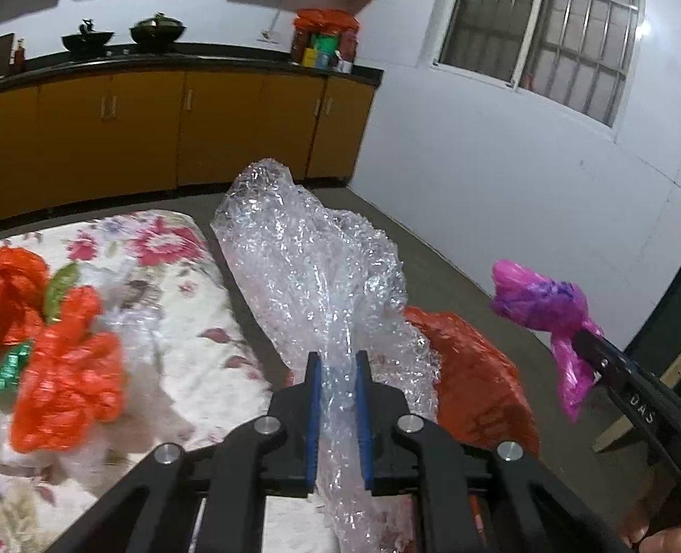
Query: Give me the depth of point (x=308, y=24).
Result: 166.4 centimeters, roughly.
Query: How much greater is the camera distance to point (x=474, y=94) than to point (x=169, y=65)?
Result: The gap is 21.0 centimeters.
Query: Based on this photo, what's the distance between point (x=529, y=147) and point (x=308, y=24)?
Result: 158.1 centimeters
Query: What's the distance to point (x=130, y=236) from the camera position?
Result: 39.4 centimeters or so.
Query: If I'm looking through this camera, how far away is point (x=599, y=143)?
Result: Looks like 91.3 centimeters.
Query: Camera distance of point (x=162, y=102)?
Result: Estimated at 121.5 centimeters.
